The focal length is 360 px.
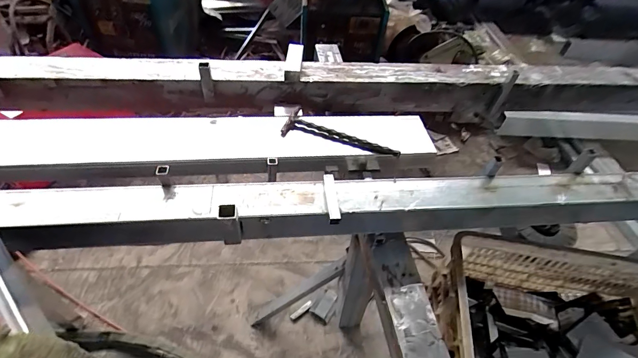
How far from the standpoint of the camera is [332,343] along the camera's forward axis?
47.27 inches

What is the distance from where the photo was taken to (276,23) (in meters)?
2.05

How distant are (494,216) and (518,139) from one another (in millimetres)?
1266

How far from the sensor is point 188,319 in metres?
1.22

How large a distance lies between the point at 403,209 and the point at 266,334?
30.95 inches

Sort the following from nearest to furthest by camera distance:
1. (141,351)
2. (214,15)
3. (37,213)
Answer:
(37,213) → (141,351) → (214,15)

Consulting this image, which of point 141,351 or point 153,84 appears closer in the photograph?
point 153,84

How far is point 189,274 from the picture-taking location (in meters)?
1.31

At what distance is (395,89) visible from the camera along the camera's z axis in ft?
3.10

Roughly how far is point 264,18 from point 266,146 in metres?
1.47

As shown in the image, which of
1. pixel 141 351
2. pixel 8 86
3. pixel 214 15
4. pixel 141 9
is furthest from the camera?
pixel 214 15

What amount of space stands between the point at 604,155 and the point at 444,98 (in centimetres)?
115.6

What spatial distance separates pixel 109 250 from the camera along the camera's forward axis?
53.04 inches

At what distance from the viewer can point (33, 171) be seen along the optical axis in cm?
68.2

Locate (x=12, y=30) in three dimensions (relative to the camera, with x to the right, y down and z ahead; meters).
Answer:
(-1.395, -0.675, 1.628)

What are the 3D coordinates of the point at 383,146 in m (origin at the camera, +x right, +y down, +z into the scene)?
(0.147, -0.074, 0.819)

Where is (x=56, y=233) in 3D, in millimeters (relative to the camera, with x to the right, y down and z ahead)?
(-454, 94, 621)

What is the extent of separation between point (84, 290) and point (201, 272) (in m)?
0.39

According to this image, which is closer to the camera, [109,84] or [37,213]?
[37,213]

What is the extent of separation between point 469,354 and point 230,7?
6.763 ft

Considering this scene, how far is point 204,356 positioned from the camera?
115.0 centimetres

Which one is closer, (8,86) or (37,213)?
(37,213)

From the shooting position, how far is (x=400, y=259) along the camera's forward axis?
0.72m
